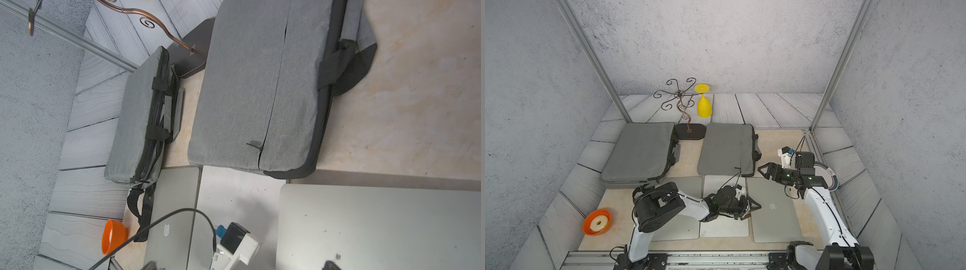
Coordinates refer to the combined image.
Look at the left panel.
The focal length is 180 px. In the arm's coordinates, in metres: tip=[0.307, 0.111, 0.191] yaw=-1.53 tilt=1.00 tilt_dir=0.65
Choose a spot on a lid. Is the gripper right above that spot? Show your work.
Lid: pixel (394, 241)
Spot straight below the gripper: (340, 237)
Gap right in the image ≈ 0.050 m
Gap up in the image ≈ -0.001 m
Image right, in the arm's axes = (cos(yaw), sin(yaw)) = (cos(-1.53), sin(-1.53)) = (0.041, -0.999)
Image up, in the arm's axes = (-sin(yaw), cos(yaw)) = (0.999, 0.041)
Move = gap right × image right + gap up × image up = 0.050 × (0.041, -0.999) + (-0.001) × (0.999, 0.041) = (0.001, -0.050) m
New position = tip + move = (0.307, 0.111) + (0.001, -0.050) = (0.308, 0.061) m
Length of the move = √(0.001² + (-0.050)²) = 0.050 m
Lined up (within 0.02 m)? 0.050 ≥ 0.02, so no
